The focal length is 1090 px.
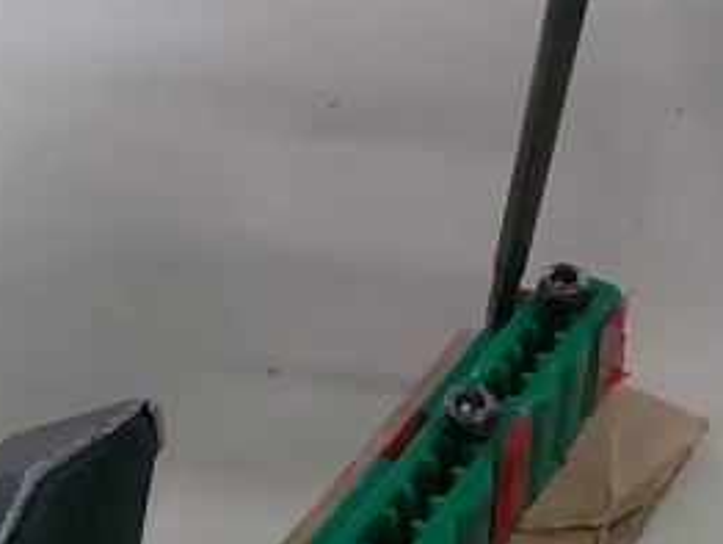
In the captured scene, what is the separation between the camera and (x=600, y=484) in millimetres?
107

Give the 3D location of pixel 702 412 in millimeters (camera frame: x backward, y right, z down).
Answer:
(-117, 38, 15)

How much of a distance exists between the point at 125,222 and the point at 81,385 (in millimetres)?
31

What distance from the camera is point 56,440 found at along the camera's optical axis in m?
0.086

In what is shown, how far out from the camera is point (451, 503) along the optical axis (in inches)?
3.62

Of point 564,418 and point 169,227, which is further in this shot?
point 169,227

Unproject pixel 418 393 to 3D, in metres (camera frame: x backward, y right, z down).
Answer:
(-0.121, 0.006, 0.014)

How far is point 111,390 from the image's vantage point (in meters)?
0.123

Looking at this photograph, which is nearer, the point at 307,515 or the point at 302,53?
the point at 307,515

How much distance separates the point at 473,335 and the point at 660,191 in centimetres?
4.0

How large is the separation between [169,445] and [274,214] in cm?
4.3

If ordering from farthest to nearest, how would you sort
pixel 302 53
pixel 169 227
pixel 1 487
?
pixel 302 53 > pixel 169 227 > pixel 1 487

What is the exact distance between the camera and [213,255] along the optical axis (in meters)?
0.142

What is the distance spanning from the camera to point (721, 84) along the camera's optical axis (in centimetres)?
17.4

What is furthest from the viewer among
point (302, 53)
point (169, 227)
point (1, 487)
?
point (302, 53)

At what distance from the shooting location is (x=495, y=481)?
0.314 ft

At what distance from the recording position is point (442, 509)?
9.2cm

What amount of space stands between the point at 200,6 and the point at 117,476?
12.6 centimetres

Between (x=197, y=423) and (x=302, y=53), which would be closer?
(x=197, y=423)

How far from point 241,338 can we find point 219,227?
2.2 centimetres

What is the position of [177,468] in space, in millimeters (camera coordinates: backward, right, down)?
(-114, -19, 20)

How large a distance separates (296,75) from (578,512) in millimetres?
97

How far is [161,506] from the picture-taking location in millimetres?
110
